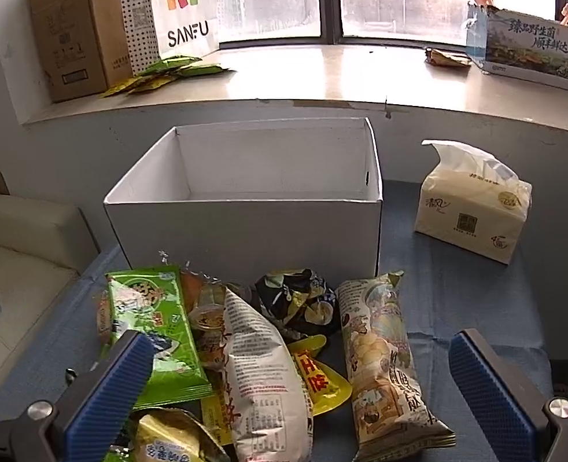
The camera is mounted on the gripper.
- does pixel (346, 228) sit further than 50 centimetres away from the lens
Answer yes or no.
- No
